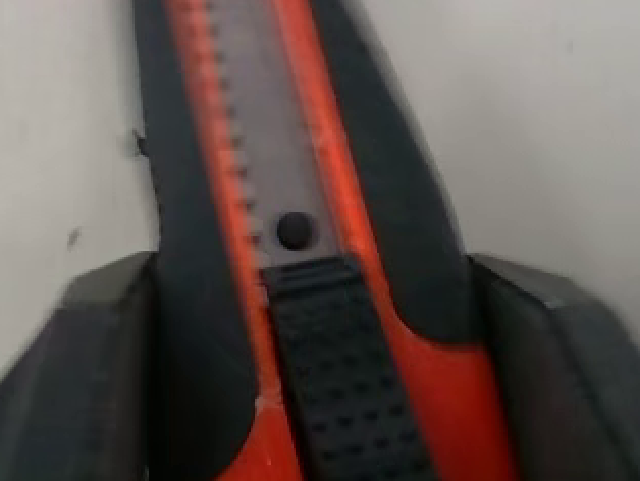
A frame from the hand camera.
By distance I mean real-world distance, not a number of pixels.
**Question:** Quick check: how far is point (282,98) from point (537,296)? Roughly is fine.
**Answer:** Roughly 39 millimeters

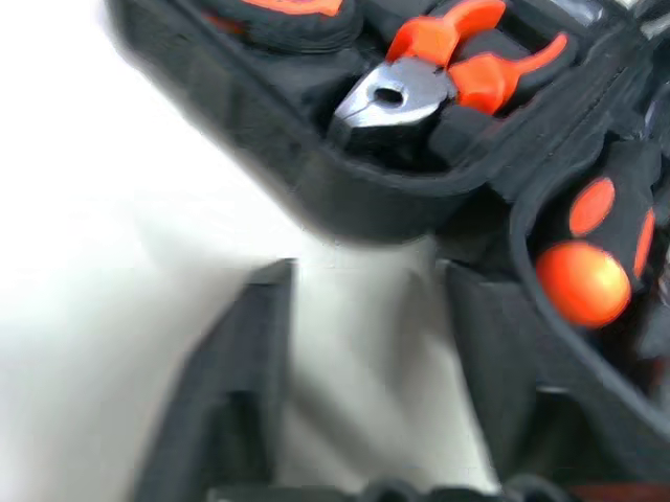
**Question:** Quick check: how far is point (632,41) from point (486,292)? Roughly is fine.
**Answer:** Roughly 144 millimeters

